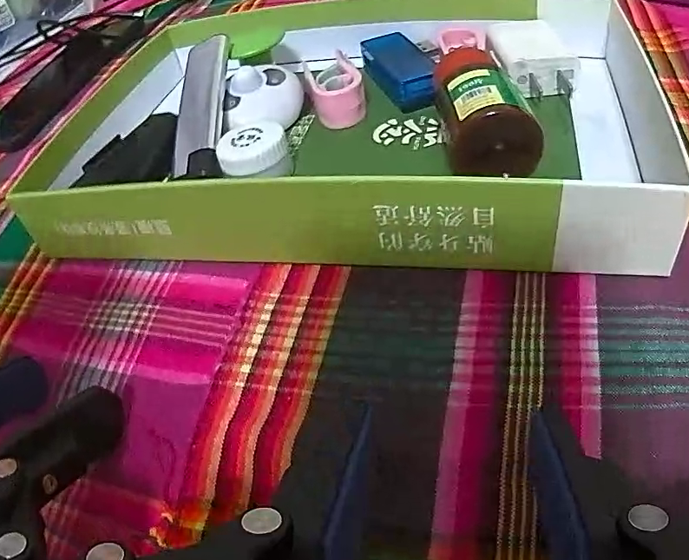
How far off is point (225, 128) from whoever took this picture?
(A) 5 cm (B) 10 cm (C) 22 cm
(C)
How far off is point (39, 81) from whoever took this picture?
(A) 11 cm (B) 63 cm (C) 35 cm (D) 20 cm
(C)
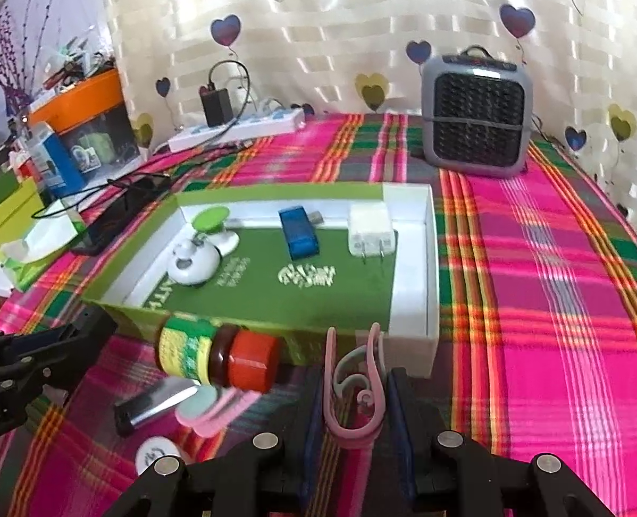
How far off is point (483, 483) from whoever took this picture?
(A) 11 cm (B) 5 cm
(B)
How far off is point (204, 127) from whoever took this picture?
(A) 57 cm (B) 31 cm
(A)
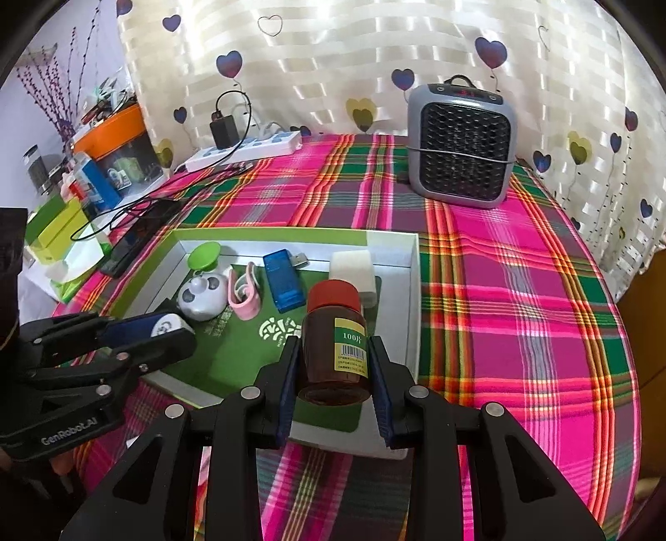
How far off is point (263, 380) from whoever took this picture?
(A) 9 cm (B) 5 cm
(A)
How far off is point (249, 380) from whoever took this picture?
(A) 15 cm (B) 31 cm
(A)
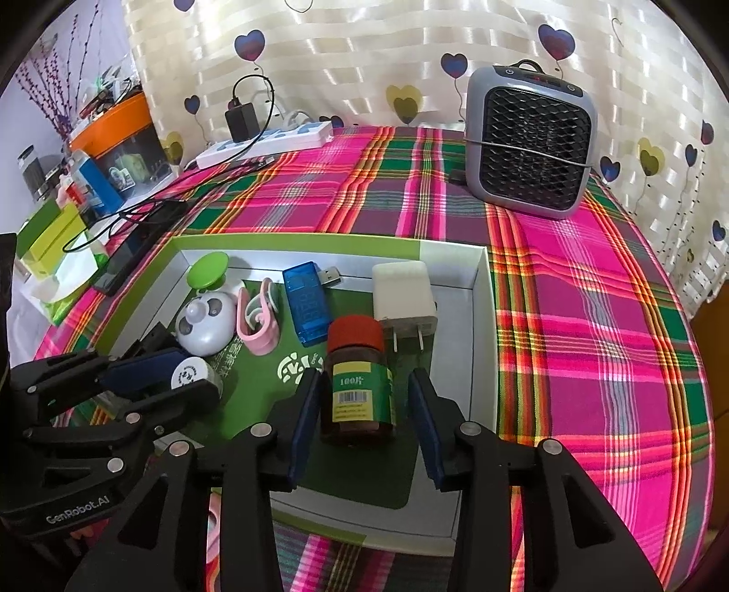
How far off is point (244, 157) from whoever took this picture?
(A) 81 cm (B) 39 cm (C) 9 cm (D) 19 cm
(B)
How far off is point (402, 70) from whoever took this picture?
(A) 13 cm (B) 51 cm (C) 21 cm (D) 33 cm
(D)
